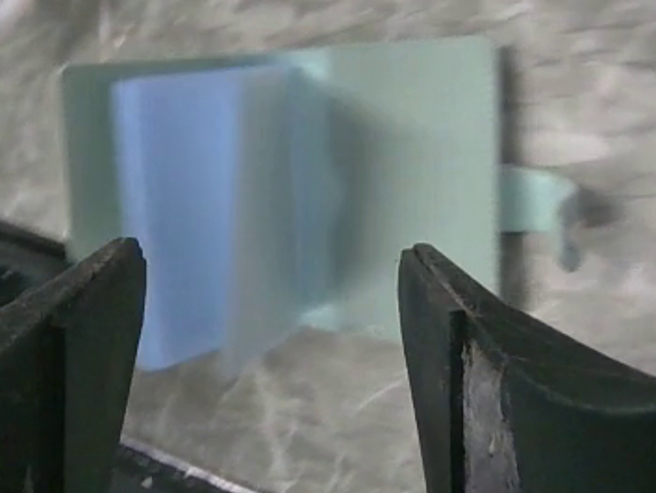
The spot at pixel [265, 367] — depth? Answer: The spot at pixel [265, 367] sits about 32.0 cm away.
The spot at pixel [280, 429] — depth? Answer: The spot at pixel [280, 429] sits about 32.4 cm away.
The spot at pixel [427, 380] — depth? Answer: The spot at pixel [427, 380] sits about 11.9 cm away.
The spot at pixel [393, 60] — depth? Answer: The spot at pixel [393, 60] sits about 25.3 cm away.
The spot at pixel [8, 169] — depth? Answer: The spot at pixel [8, 169] sits about 37.1 cm away.
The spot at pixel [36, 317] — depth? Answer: The spot at pixel [36, 317] sits about 10.2 cm away.
